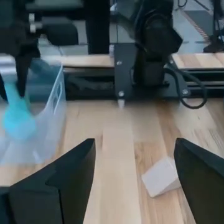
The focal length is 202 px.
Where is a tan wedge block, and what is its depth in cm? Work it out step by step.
Pixel: (160, 176)
Endpoints: (155, 163), (166, 191)
Size in pixels = √((166 − 155)² + (191 − 163)²) = 30 px
Actual size ≈ 3.1 cm
Depth = focal length × actual size ÷ size in pixels = 202 × 3.1 ÷ 30 = 20.9 cm
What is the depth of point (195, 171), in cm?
8.2
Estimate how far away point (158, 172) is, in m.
0.222
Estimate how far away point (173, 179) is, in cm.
21.5
